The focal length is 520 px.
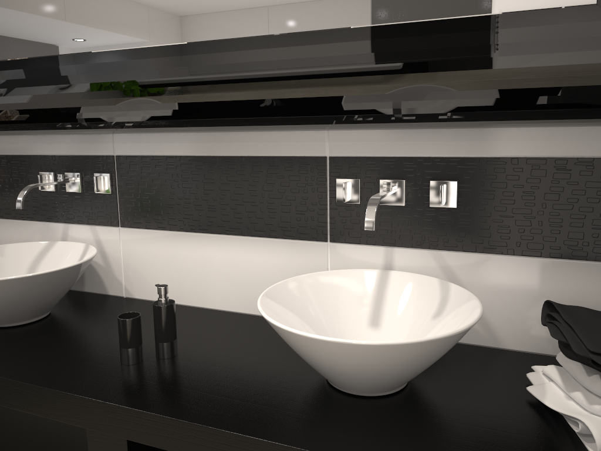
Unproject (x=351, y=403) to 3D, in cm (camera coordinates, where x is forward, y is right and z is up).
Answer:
(123, 12, -46)

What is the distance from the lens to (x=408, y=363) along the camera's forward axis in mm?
1121

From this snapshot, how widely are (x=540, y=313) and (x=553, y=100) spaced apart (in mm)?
610

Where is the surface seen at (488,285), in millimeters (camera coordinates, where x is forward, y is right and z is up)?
(1510, 546, -224)

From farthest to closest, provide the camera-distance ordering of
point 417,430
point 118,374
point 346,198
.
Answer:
point 346,198, point 118,374, point 417,430

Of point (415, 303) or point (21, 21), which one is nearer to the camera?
point (415, 303)

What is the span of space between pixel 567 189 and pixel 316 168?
2.37 feet

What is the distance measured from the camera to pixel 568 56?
1137mm

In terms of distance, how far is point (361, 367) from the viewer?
1.13 metres

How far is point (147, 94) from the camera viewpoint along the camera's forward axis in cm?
160

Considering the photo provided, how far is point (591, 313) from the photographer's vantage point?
1287 millimetres

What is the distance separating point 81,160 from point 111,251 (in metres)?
0.37

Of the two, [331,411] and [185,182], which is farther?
[185,182]

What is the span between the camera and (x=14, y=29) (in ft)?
5.66

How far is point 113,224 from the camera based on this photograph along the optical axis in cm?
202

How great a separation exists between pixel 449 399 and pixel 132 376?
2.68ft

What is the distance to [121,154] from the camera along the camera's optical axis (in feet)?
6.42

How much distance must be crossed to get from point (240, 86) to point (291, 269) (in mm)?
636

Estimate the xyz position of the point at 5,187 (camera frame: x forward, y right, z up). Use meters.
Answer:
(2.22, -1.26, 0.09)

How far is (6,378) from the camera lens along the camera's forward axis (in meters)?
1.39

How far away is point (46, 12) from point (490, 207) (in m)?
1.50

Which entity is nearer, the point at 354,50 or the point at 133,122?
the point at 354,50

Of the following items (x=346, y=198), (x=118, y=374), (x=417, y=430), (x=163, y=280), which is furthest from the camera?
(x=163, y=280)
